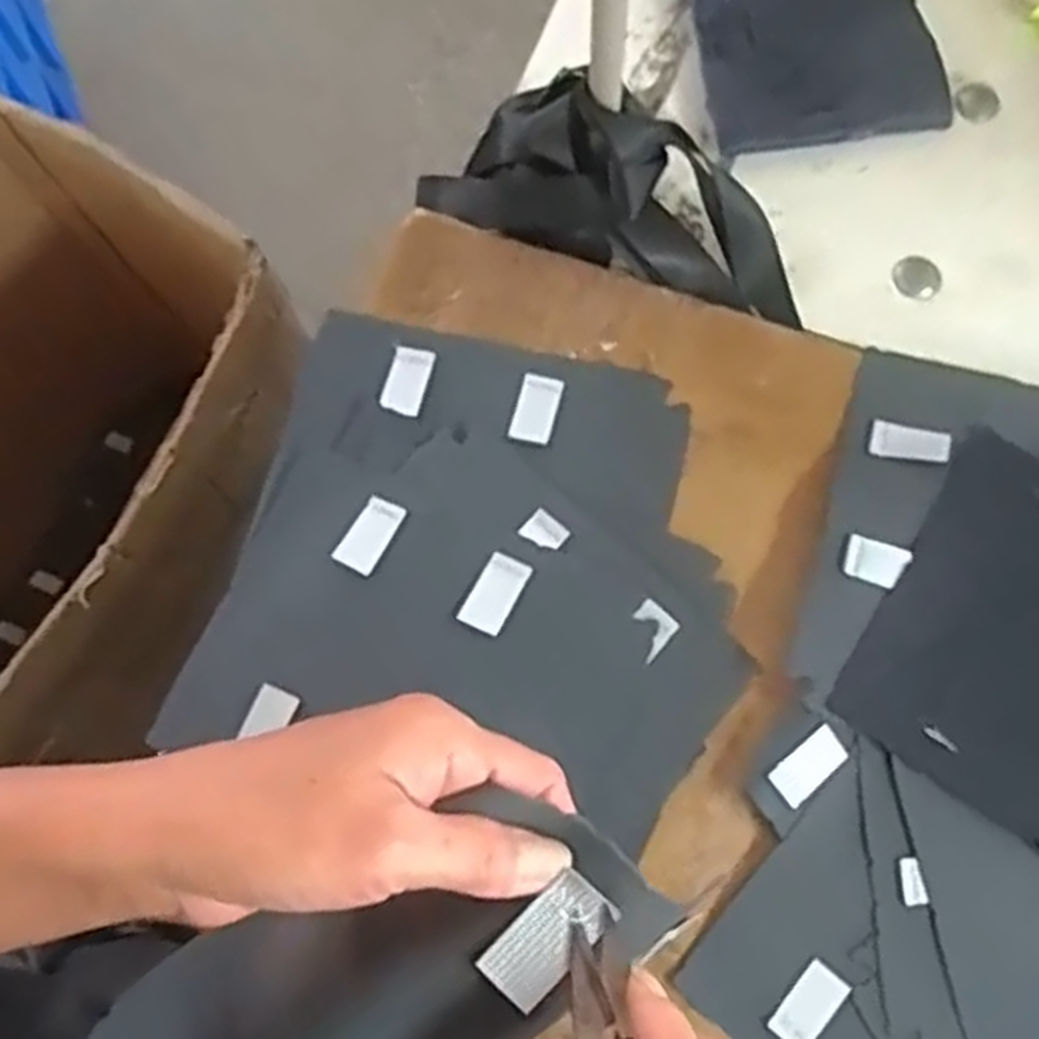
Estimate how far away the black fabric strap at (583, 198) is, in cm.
53.7
